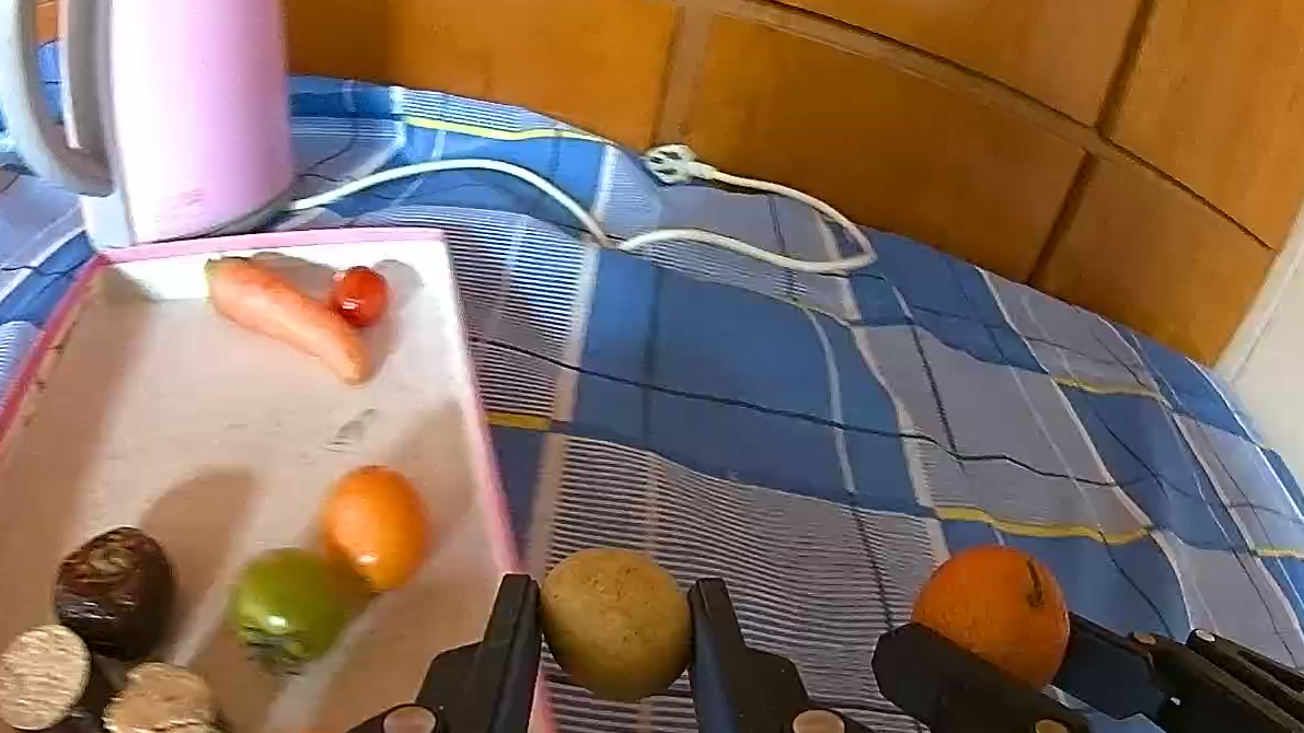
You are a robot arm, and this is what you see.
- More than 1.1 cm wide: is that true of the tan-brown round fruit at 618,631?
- yes
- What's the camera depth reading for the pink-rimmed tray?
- 22.7 cm
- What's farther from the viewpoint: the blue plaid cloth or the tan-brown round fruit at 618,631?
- the blue plaid cloth
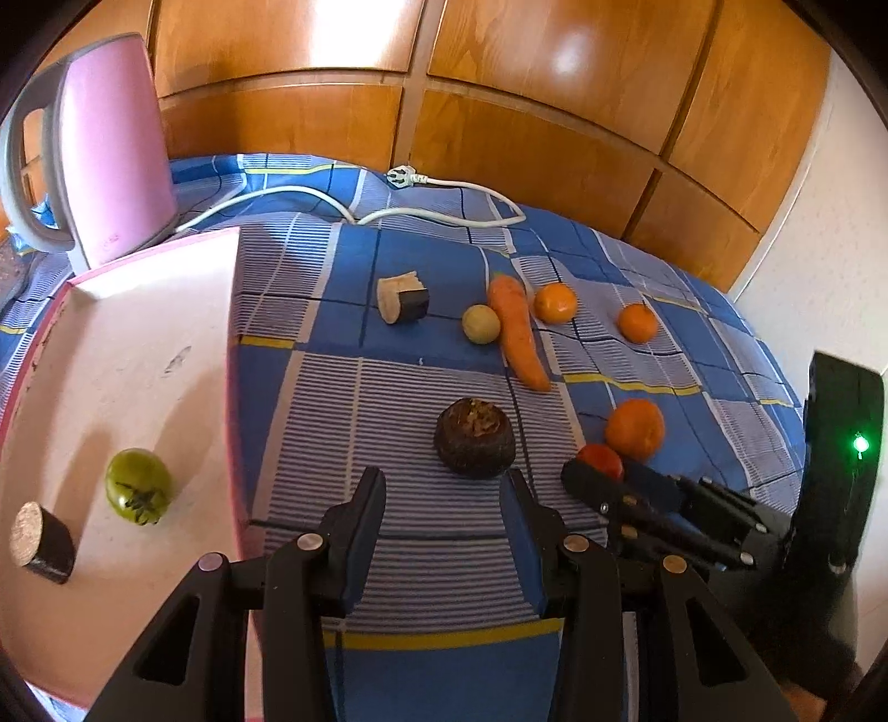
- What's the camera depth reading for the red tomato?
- 16.6 cm
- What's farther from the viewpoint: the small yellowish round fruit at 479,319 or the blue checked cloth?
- the small yellowish round fruit
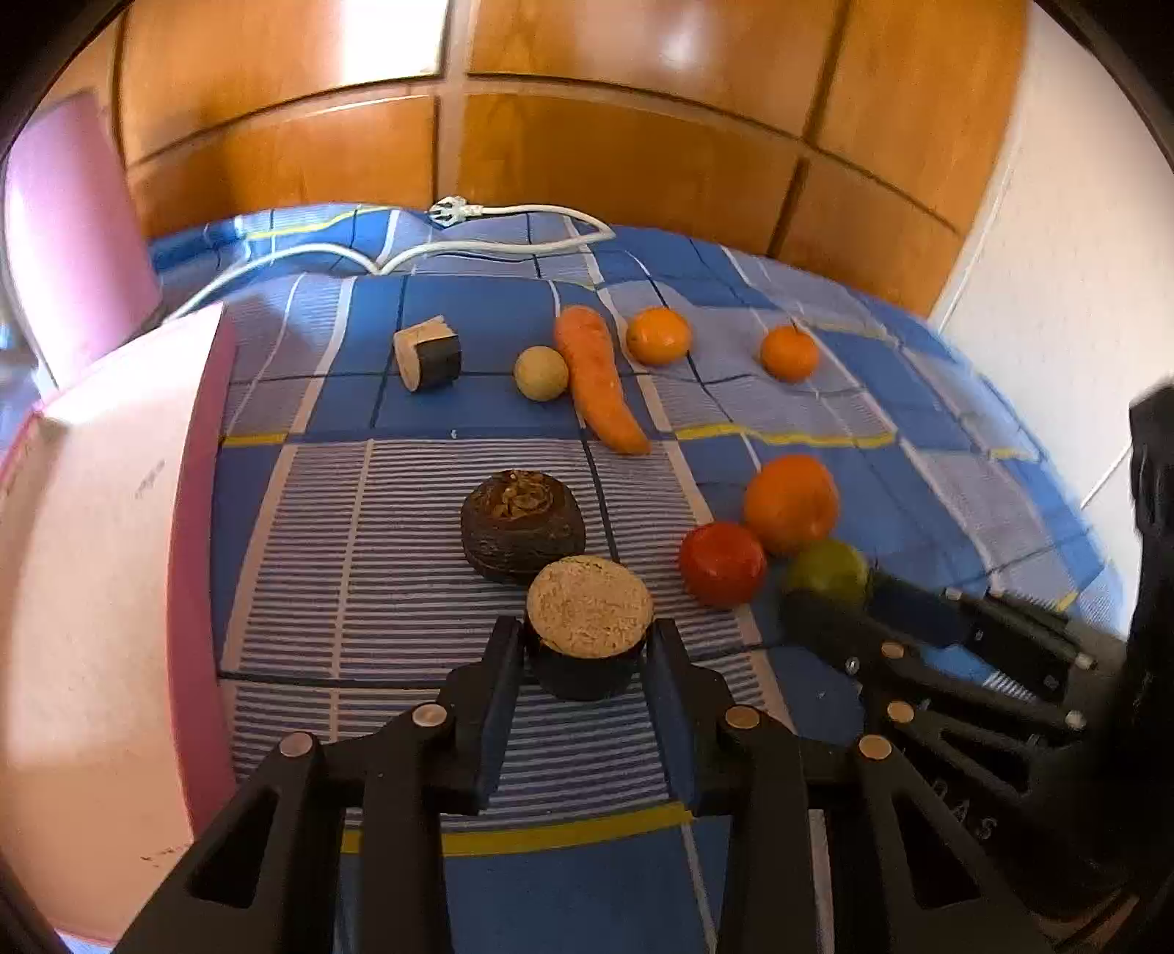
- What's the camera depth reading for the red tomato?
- 14.2 cm
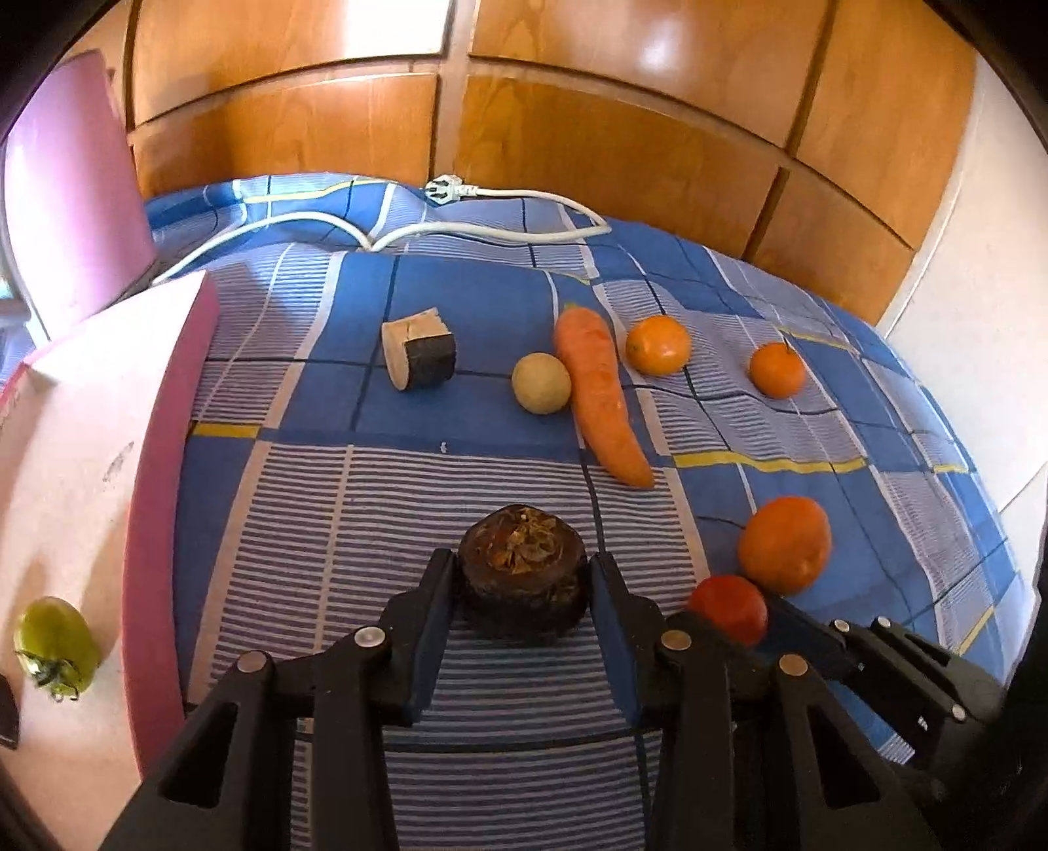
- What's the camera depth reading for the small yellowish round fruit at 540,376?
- 16.7 cm
